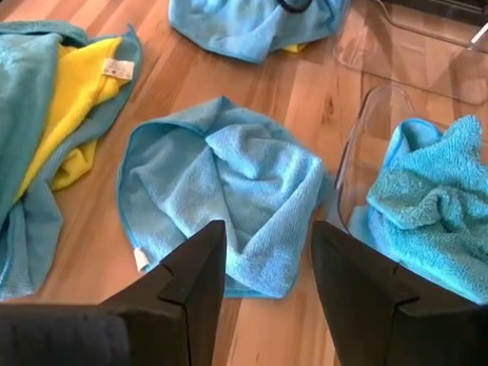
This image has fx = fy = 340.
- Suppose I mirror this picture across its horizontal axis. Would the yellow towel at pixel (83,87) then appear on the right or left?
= left
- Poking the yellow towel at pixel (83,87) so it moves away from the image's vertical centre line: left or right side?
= right
